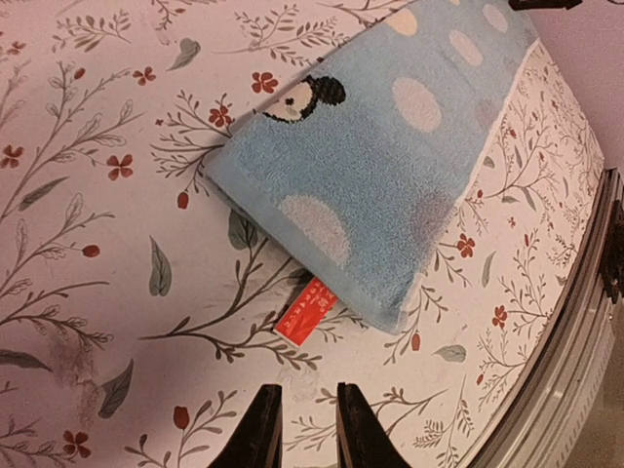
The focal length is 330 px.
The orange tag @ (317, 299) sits 6.7 centimeters from the gripper's fingertips.
